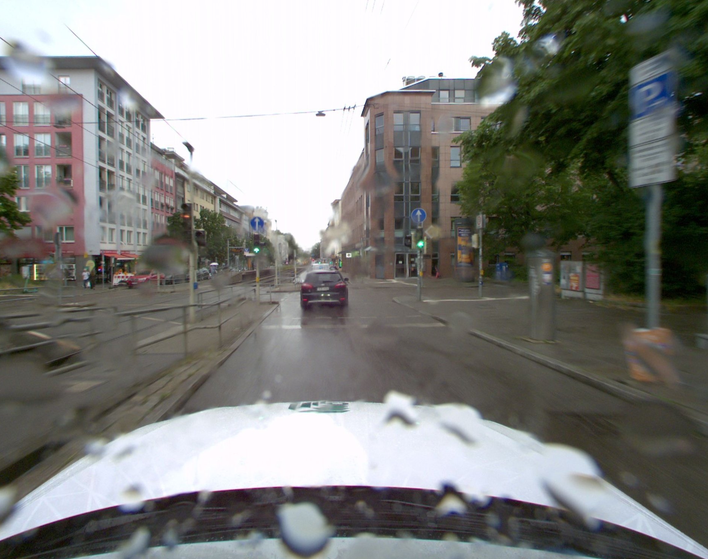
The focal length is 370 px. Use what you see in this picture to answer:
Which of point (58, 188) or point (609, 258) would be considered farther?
point (58, 188)

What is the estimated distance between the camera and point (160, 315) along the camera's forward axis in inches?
477

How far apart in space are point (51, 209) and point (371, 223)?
99.8ft

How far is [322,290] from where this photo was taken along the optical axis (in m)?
12.7

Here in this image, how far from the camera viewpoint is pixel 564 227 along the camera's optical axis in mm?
26611

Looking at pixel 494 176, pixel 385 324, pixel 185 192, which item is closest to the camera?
pixel 385 324

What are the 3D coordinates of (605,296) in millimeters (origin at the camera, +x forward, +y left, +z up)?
(12777, -7961, -518)

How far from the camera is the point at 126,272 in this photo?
32396mm

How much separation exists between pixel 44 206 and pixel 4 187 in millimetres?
8722

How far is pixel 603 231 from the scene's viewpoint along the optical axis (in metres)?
12.9

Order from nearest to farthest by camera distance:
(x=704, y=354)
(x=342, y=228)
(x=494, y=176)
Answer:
(x=704, y=354) < (x=494, y=176) < (x=342, y=228)

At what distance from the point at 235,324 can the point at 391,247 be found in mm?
26504

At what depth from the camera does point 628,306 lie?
11858mm

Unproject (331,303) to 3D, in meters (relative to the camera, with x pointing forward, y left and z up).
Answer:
(12.81, 0.85, -0.82)

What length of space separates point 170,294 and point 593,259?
71.5ft

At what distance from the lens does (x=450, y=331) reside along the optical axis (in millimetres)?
8764

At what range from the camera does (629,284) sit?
40.4ft

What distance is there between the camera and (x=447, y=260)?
35.8 metres

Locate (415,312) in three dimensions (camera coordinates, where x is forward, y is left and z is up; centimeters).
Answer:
(1236, -194, -105)

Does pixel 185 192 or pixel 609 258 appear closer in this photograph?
pixel 609 258

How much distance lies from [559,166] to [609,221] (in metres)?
4.83

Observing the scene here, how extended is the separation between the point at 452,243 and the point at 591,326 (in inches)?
1080

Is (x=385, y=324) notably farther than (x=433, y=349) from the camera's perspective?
Yes
